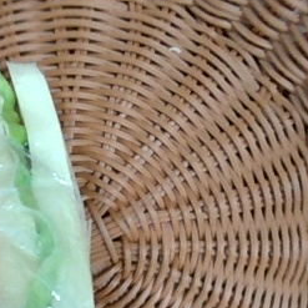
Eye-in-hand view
Which lies at a shorter distance from the camera: the sandwich at (0, 277) or the surface at (185, 74)? Answer: the sandwich at (0, 277)
Give me the range from the camera to the surface at (208, 95). (in centimetres) Answer: 21.6 cm
Tell me the distance from the viewpoint to the surface at (288, 267). (in centimetres) Answer: 22.2 cm
I'd like the distance from the camera to the surface at (60, 0). (in centimetres) Answer: 20.6 cm
camera to the surface at (134, 14) distance pls
(in centimetres) Answer: 21.0 cm
Check whether the distance from the camera to the surface at (244, 116) exceeds 10 cm. Return a boolean. Answer: true
How far into the scene is the surface at (57, 110), counting from the camera? (in centimetres) Answer: 20.7 cm
Measure the surface at (60, 0) to the sandwich at (0, 277), straight line. (in centimetres) Answer: 13.0 cm
